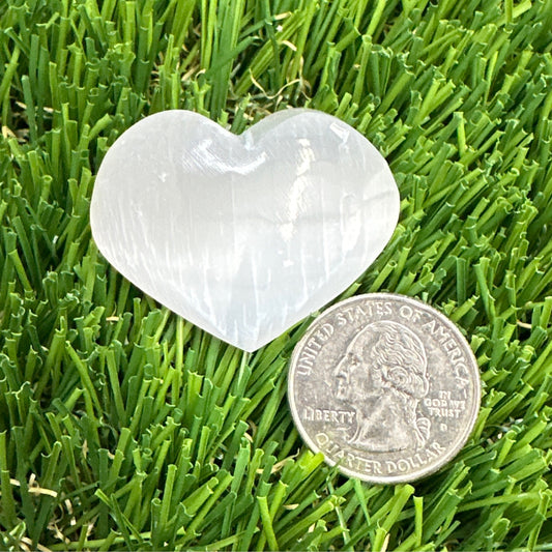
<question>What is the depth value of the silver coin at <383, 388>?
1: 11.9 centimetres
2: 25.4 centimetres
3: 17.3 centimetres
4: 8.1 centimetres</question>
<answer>3</answer>
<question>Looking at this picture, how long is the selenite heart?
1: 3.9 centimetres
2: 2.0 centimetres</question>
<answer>1</answer>
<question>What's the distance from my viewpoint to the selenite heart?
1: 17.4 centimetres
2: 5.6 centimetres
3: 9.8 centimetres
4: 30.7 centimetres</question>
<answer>1</answer>
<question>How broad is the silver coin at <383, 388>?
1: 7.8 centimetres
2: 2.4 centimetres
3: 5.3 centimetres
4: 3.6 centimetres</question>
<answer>2</answer>
